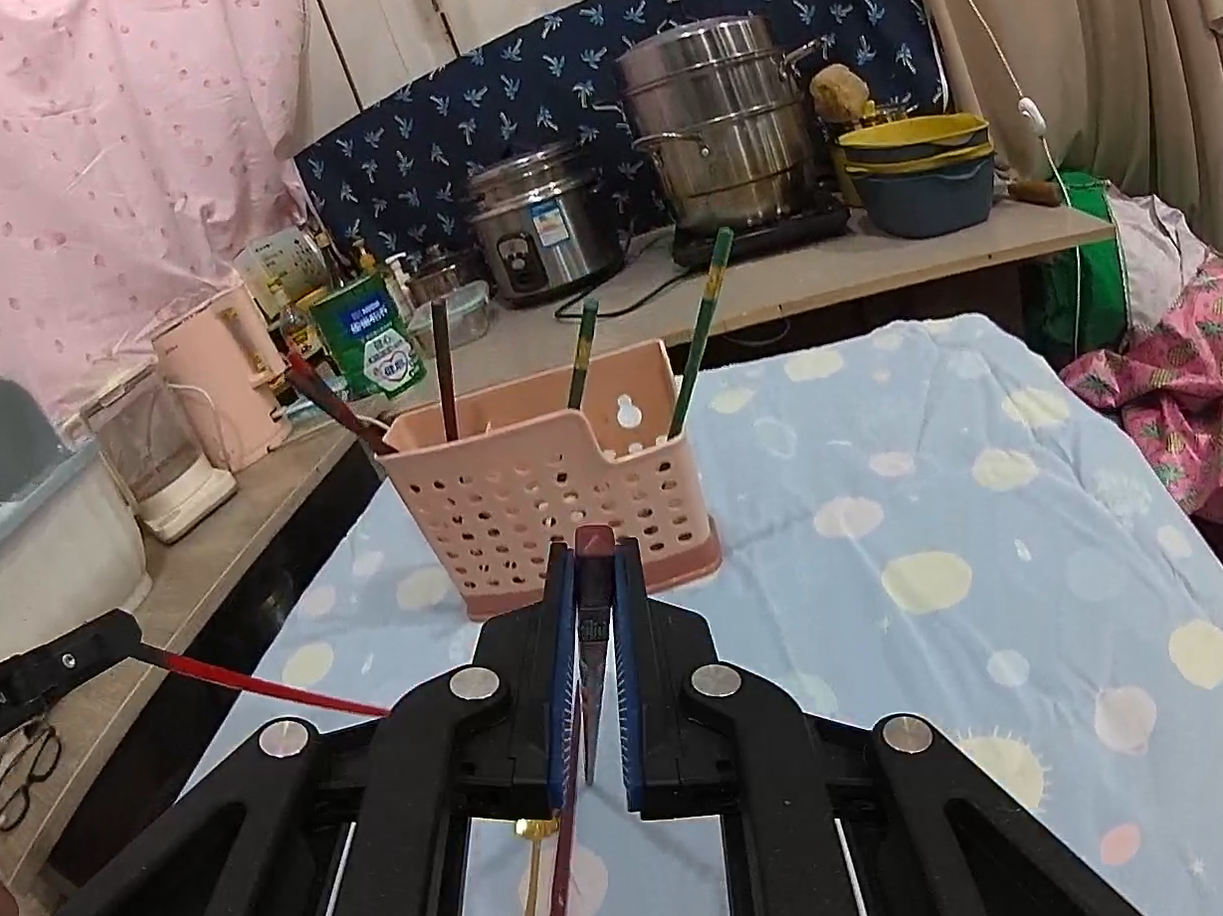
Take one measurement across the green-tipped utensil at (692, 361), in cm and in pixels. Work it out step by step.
Actual size ≈ 12.2 cm
Endpoints: (674, 437), (727, 226)
Apparent size = √((727 − 674)² + (437 − 226)²) = 218 px
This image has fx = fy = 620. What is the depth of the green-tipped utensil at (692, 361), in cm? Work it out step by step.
Depth = focal length × actual size / apparent size = 620 × 12.2 / 218 = 34.7 cm
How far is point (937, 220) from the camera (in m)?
0.711
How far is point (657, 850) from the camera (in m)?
0.229
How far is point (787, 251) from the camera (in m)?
0.878
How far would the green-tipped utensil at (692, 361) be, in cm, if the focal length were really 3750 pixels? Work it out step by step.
Depth = focal length × actual size / apparent size = 3750 × 12.2 / 218 = 209.9 cm
